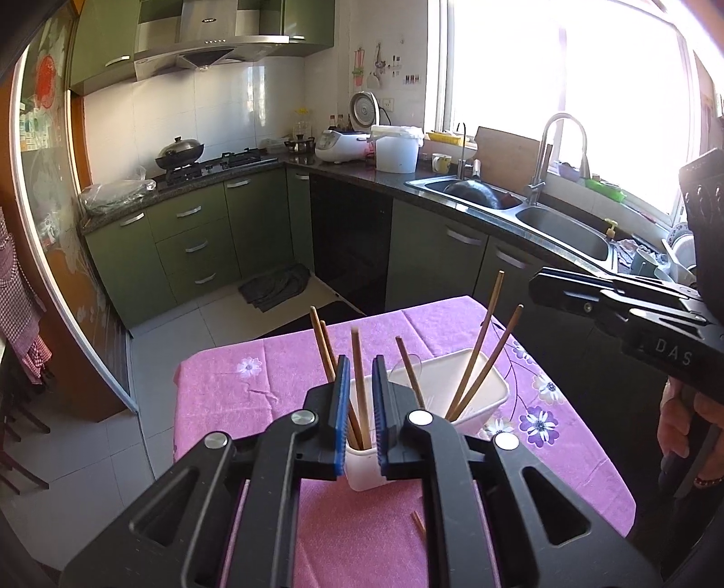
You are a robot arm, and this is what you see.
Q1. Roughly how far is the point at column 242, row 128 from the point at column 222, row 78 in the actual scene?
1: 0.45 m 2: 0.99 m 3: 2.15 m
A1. 1

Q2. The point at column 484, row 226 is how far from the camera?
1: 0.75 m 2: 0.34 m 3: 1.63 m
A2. 1

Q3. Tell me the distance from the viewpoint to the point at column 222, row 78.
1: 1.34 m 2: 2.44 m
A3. 1

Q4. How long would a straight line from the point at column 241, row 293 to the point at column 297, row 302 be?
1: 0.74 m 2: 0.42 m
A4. 2

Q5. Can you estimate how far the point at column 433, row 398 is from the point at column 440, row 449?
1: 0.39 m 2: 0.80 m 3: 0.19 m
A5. 3

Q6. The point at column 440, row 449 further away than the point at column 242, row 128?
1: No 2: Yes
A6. 1

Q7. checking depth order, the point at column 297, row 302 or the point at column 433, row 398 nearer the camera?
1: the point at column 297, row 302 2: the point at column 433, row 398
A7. 2

